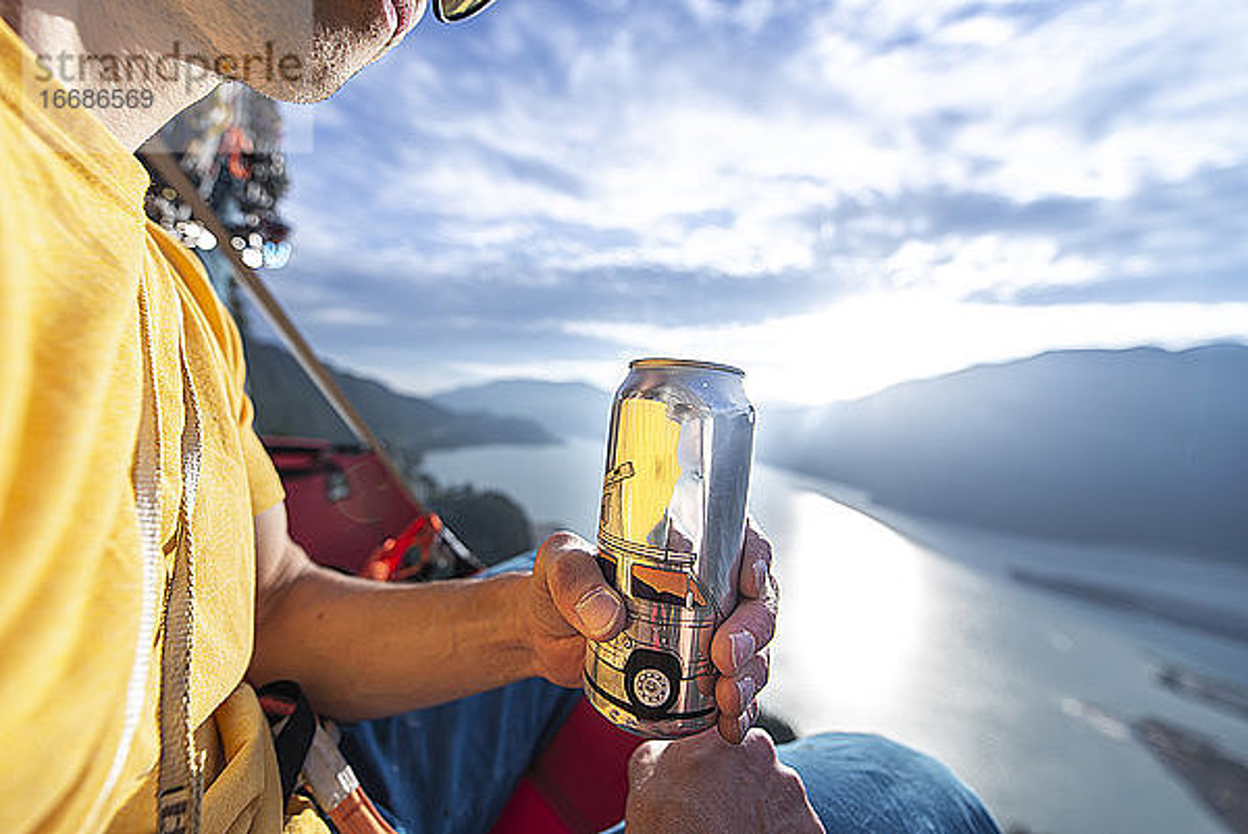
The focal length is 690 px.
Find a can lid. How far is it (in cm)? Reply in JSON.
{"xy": [683, 365], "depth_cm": 30.8}
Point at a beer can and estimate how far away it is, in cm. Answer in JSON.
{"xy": [672, 539], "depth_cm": 29.1}
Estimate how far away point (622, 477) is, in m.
0.304
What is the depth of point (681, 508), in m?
0.292
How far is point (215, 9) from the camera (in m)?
0.282
